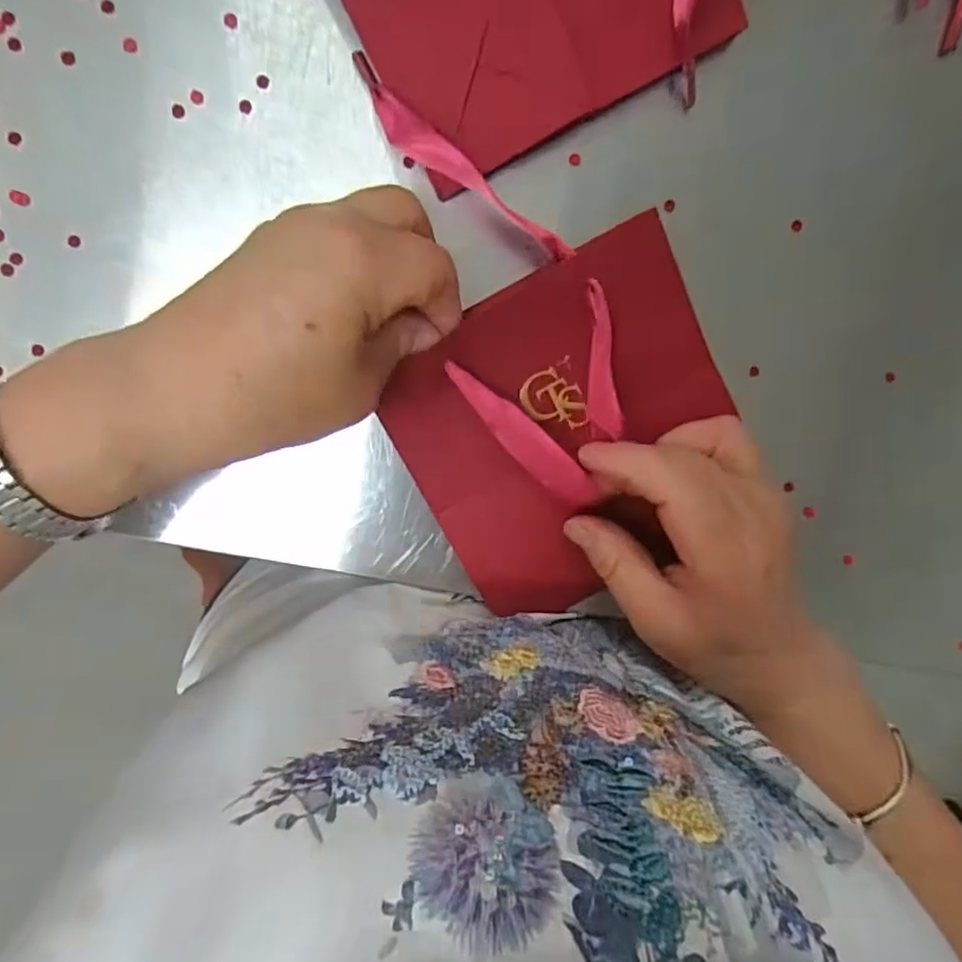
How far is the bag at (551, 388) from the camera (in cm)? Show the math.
Opposite edges: (430, 510), (709, 350)
True size ≈ 13.7 cm
Size in the image = √((709 − 430)² + (510 − 350)²) = 322 px
Focal length ≈ 620 px
Depth = focal length × true size ÷ size in the image = 620 × 13.7 ÷ 322 = 26.4 cm
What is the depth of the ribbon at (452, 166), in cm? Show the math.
Opposite edges: (353, 56), (569, 258)
True size ≈ 11.9 cm
Size in the image = √((569 − 353)² + (258 − 56)²) = 296 px
Depth = focal length × true size ÷ size in the image = 620 × 11.9 ÷ 296 = 24.9 cm
